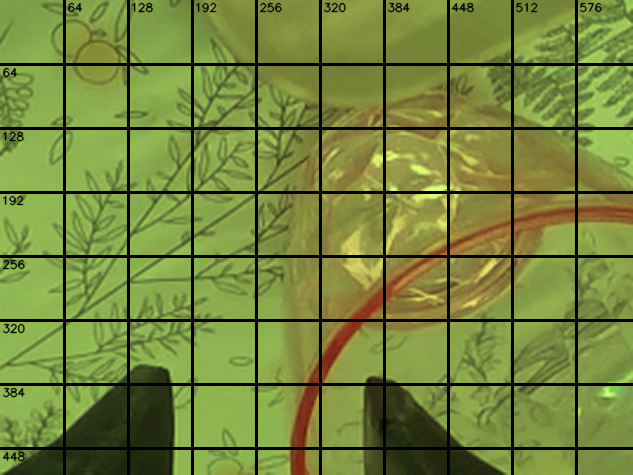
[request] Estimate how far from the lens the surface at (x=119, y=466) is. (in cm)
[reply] 9.8 centimeters
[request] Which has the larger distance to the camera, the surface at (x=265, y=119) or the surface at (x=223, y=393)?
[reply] the surface at (x=223, y=393)
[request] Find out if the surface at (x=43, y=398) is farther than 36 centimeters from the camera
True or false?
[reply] false
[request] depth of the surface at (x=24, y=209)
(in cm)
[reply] 21.8 centimeters
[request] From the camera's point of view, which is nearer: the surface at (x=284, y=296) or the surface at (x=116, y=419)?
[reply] the surface at (x=116, y=419)
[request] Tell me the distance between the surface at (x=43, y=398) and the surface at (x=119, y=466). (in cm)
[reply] 15.5 centimeters
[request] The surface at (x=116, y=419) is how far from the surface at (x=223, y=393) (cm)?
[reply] 13.6 centimeters
